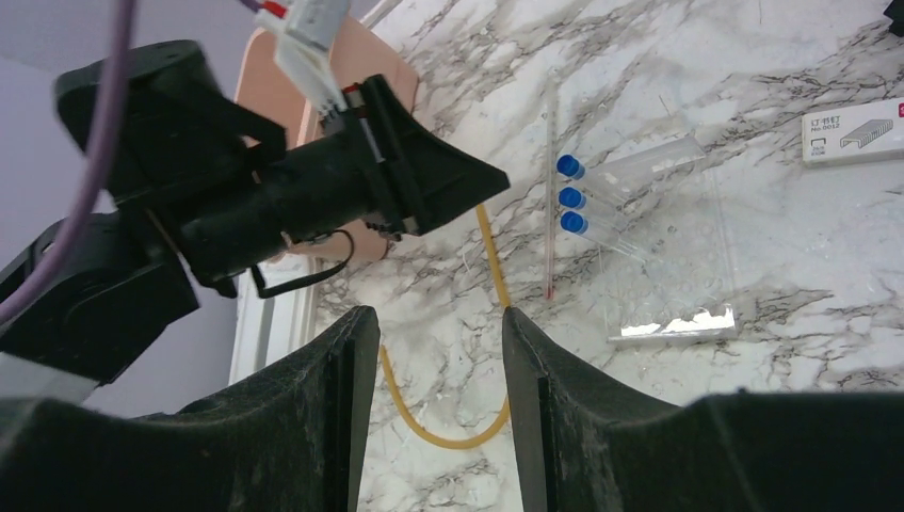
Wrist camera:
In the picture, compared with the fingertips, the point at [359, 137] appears higher.
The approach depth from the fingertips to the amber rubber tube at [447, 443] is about 7 centimeters.
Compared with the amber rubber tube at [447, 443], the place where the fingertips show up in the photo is higher.
